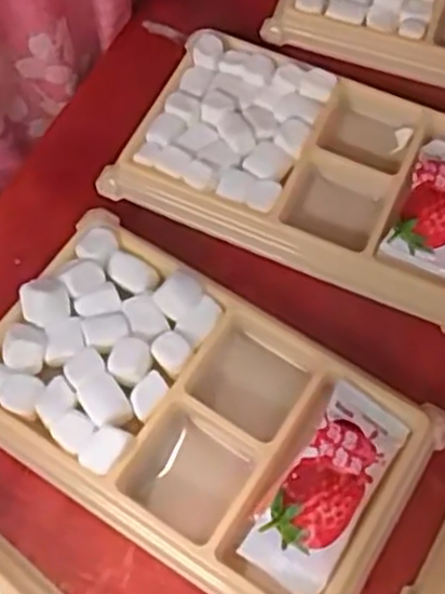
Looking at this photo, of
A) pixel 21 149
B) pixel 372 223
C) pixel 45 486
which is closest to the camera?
pixel 45 486

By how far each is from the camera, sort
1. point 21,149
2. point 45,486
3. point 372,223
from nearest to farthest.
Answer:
1. point 45,486
2. point 372,223
3. point 21,149

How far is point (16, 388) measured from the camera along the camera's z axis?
0.797 feet

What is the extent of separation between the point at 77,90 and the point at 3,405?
0.426 feet

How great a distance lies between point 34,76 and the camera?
297 mm

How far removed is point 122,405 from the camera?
0.786ft

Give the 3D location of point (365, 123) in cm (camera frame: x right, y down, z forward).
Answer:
(5.4, -6.5, 28.9)

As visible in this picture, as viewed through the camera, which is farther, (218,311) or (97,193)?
(97,193)

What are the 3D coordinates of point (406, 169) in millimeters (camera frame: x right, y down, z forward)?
(64, -45, 269)

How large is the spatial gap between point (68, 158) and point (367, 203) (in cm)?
10.9

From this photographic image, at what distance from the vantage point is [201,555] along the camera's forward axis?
0.222 m

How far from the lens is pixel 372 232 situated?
0.264 metres

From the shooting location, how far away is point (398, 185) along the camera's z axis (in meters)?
0.266

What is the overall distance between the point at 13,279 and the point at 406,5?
0.180 metres

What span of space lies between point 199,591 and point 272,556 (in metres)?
0.023

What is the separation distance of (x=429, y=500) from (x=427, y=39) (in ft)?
0.555

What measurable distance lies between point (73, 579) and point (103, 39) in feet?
0.635

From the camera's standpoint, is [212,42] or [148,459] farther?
[212,42]

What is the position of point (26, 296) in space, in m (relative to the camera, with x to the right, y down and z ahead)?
(-0.059, -0.001, 0.247)

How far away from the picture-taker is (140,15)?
31.3 centimetres

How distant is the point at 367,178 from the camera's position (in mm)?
271

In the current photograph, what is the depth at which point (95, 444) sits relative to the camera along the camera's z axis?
0.769 feet

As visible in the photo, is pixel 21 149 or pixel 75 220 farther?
pixel 21 149
